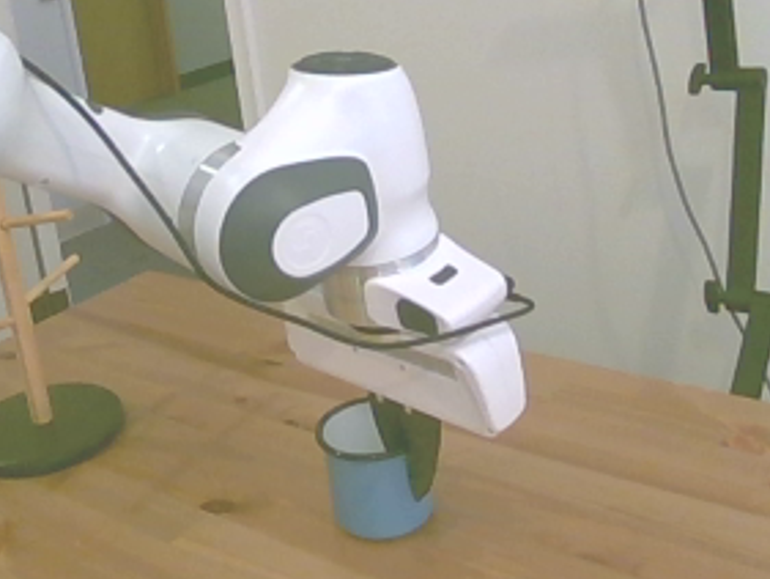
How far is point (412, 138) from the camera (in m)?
0.684
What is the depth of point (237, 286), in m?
0.633
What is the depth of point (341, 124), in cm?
65.5
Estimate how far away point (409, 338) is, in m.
0.709
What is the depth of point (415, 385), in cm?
74.2
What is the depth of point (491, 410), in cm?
69.1
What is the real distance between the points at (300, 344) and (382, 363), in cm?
8.8
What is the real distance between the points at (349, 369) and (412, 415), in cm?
5.6
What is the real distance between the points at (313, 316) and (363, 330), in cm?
7.3
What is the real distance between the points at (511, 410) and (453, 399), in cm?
3.9
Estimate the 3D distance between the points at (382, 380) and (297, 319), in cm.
8.5
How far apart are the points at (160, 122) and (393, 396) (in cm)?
25.8
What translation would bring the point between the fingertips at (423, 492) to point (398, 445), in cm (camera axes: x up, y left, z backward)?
4.0, 2.0, 2.0
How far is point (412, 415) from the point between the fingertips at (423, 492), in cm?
8.5
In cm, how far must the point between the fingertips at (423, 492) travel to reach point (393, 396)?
9.4
